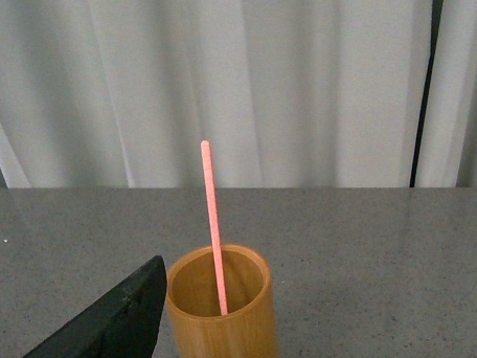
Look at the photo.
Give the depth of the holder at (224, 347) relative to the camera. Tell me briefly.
Looks like 28.3 centimeters.
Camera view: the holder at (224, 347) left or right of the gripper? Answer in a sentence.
That's left.
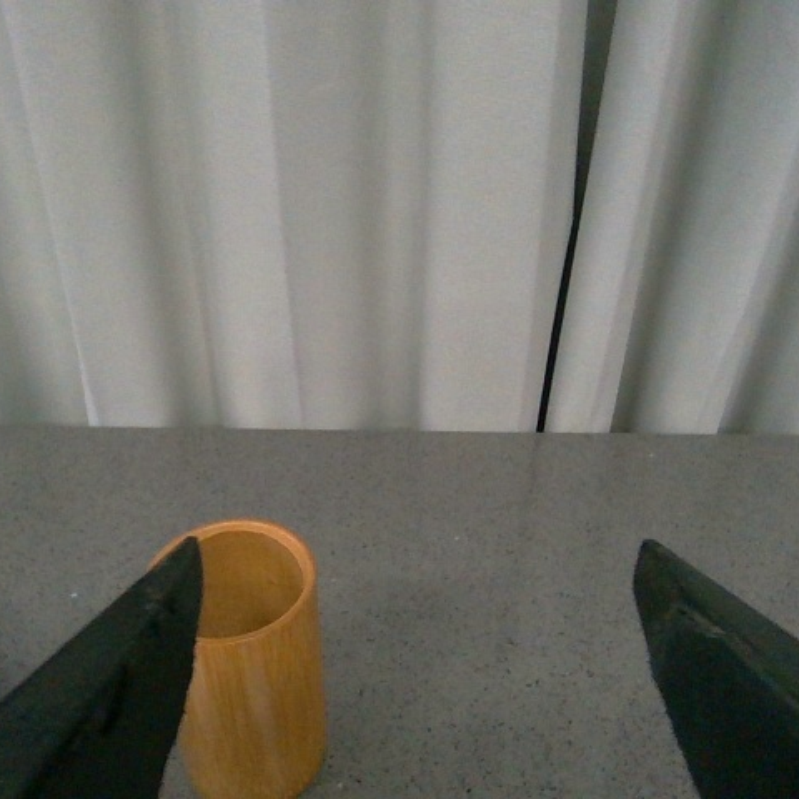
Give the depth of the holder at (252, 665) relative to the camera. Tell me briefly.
Looks like 27.8 centimeters.
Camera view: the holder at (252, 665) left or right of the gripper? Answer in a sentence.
That's left.
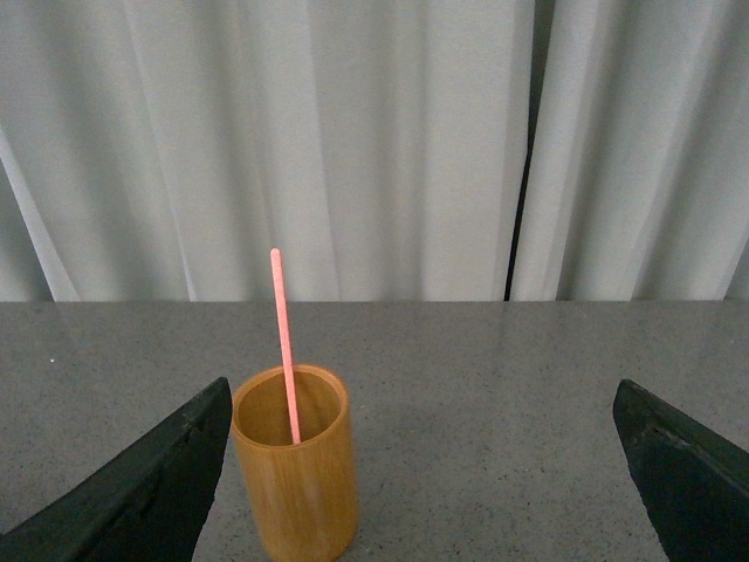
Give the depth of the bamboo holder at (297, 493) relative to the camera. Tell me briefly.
Looks like 28.9 centimeters.
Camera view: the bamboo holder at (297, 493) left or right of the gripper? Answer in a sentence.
That's left.
